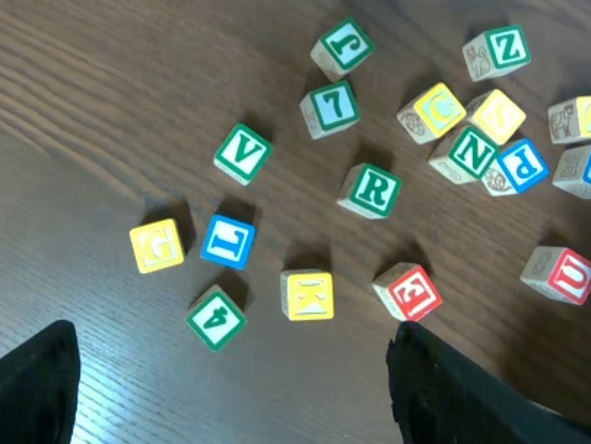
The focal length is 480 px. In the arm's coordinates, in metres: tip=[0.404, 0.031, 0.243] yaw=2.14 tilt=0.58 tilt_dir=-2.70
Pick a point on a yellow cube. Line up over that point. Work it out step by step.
Yellow cube: pixel (155, 238)
Spot straight below the gripper: (199, 269)
Offset right in the picture ≈ -0.030 m
Offset up in the picture ≈ 0.022 m
Picture right, in the arm's axes = (cos(yaw), sin(yaw)) = (cos(2.14), sin(2.14)) = (-0.539, 0.842)
Picture up, in the arm's axes = (-sin(yaw), cos(yaw)) = (-0.842, -0.539)
Move = offset right * picture right + offset up * picture up = -0.030 * (-0.539, 0.842) + 0.022 * (-0.842, -0.539) = (-0.002, -0.037) m
Target = tip + move = (0.404, 0.031) + (-0.002, -0.037) = (0.402, -0.006) m
Distance to move = sqrt((-0.002)^2 + (-0.037)^2) = 0.037 m
Lined up already (within 0.02 m)? 0.037 >= 0.02, so no
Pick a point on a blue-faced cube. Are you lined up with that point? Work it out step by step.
Blue-faced cube: pixel (229, 238)
Spot straight below the gripper: (199, 269)
Offset right in the picture ≈ 0.019 m
Offset up in the picture ≈ 0.022 m
Picture right, in the arm's axes = (cos(yaw), sin(yaw)) = (cos(2.14), sin(2.14)) = (-0.539, 0.842)
Picture up, in the arm's axes = (-sin(yaw), cos(yaw)) = (-0.842, -0.539)
Move = offset right * picture right + offset up * picture up = 0.019 * (-0.539, 0.842) + 0.022 * (-0.842, -0.539) = (-0.029, 0.004) m
Target = tip + move = (0.404, 0.031) + (-0.029, 0.004) = (0.375, 0.035) m
Distance to move = sqrt((-0.029)^2 + 0.004^2) = 0.029 m
Lined up (within 0.02 m)? 0.029 >= 0.02, so no
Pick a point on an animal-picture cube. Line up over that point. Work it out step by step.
Animal-picture cube: pixel (429, 116)
Spot straight below the gripper: (199, 269)
Offset right in the picture ≈ 0.158 m
Offset up in the picture ≈ 0.110 m
Picture right, in the arm's axes = (cos(yaw), sin(yaw)) = (cos(2.14), sin(2.14)) = (-0.539, 0.842)
Picture up, in the arm's axes = (-sin(yaw), cos(yaw)) = (-0.842, -0.539)
Move = offset right * picture right + offset up * picture up = 0.158 * (-0.539, 0.842) + 0.110 * (-0.842, -0.539) = (-0.178, 0.074) m
Target = tip + move = (0.404, 0.031) + (-0.178, 0.074) = (0.226, 0.105) m
Distance to move = sqrt((-0.178)^2 + 0.074^2) = 0.193 m
Lined up already (within 0.02 m)? 0.193 >= 0.02, so no
